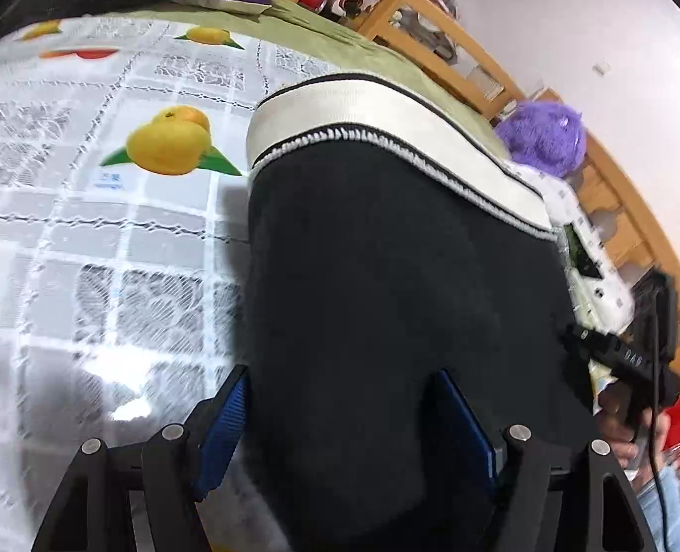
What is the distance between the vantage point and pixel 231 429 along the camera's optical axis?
8.2 cm

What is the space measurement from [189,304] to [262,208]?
0.048 m

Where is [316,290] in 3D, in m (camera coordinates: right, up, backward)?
(-0.007, -0.004, -0.094)

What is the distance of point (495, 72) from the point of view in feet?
2.922

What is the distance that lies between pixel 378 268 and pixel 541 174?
41.31 inches

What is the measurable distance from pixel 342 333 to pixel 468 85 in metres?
1.272

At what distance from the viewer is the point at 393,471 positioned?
0.079 m

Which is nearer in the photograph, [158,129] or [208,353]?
[208,353]

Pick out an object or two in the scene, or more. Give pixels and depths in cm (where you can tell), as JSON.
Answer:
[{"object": "fruit-print cloth", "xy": [100, 245], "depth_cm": 9.9}, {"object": "purple plush", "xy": [543, 139], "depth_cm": 90.4}, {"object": "white waistband", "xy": [373, 106]}, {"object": "wooden rail", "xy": [448, 32]}]

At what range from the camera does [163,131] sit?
0.497 ft

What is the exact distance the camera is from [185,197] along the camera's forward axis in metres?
0.138

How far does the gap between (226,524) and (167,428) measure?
47 millimetres

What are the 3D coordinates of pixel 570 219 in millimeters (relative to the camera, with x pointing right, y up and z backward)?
(762, 200, -794)

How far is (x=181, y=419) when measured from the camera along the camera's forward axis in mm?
93

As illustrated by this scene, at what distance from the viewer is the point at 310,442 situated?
0.079m

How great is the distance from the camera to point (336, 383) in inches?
3.35

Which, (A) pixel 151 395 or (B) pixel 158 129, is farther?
(B) pixel 158 129
